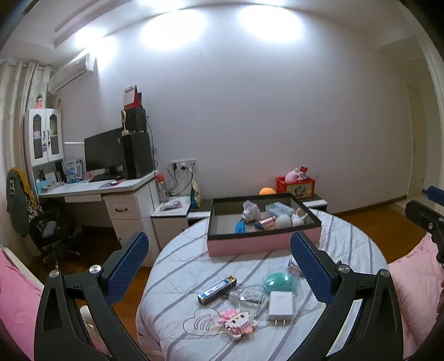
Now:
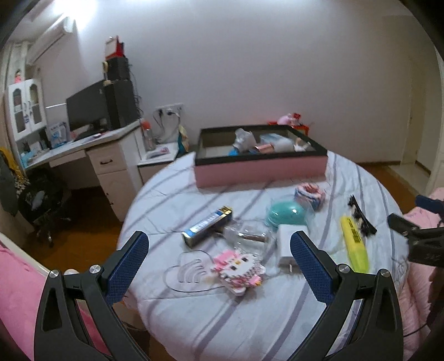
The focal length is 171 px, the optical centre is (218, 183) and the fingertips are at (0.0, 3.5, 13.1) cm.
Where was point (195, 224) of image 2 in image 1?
[207, 289]
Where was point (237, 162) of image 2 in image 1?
[242, 238]
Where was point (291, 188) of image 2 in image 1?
[286, 259]
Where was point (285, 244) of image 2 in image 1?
[273, 306]
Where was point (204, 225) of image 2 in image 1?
[214, 290]
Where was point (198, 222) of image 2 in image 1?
[210, 287]
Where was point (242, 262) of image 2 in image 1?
[240, 318]
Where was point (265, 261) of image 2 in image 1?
[257, 317]
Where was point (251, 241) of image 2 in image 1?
[248, 303]
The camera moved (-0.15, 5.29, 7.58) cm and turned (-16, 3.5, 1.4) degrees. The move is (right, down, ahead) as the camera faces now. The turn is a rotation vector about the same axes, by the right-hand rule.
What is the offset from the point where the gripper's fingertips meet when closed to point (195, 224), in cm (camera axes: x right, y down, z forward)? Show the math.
Match in image 1: (207, 289)
Lens distortion: too large to triangulate
Depth by eye ~ 21.8 cm
Right of the camera ~ -3.0 cm
Down from the camera ~ 5.4 cm
Offset = (right, down, depth) - fingertips = (-3.0, 5.4, 21.8) - (0.0, 3.5, 13.1) = (-3.0, 1.9, 8.7) cm
If I closed now, would that point be between the fingertips? no
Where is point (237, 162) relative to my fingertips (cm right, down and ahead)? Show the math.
Match in image 1: (242, 238)
Lens distortion: too large to triangulate
Depth by eye ~ 30.7 cm
Right of the camera ~ 3.5 cm
Down from the camera ~ -3.6 cm
Offset = (right, down, depth) - fingertips = (3.5, -3.6, 30.7) - (0.0, 3.5, 13.1) = (3.5, -7.1, 17.6) cm
If I closed now, would that point be between the fingertips? no
